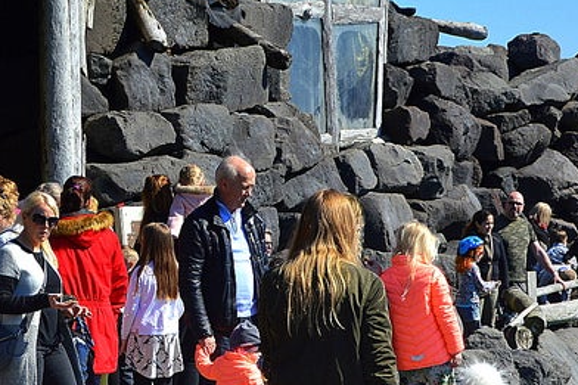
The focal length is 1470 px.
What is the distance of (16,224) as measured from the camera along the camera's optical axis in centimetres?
859

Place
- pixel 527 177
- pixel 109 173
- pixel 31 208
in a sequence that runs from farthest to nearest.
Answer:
pixel 527 177 → pixel 109 173 → pixel 31 208

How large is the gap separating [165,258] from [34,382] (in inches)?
73.0

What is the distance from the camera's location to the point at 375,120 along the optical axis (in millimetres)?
19278

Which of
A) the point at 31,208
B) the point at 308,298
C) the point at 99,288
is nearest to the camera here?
the point at 308,298

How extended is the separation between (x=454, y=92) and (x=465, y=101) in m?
0.42

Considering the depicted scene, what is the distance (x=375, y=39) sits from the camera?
1911 centimetres

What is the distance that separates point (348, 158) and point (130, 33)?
13.1 ft

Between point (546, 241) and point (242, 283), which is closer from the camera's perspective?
point (242, 283)

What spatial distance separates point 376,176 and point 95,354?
9.68 metres

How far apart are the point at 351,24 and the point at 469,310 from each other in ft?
18.3

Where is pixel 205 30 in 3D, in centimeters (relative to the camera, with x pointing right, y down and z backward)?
(-90, -175, -1581)

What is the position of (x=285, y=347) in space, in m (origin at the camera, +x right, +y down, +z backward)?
(-0.01, 0.58, -5.57)

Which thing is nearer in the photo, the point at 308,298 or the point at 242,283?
the point at 308,298

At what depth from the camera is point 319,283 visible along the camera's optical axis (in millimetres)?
5558

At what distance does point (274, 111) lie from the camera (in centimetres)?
1636

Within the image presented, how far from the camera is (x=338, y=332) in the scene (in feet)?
18.1

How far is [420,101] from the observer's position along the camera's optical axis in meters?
21.7

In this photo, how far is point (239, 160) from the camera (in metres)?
7.79

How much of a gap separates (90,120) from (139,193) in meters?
0.90

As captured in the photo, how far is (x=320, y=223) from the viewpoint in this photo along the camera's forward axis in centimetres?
571

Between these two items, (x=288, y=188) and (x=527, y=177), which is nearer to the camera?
(x=288, y=188)

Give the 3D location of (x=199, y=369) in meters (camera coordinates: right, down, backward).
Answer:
(-0.46, 0.92, -7.61)
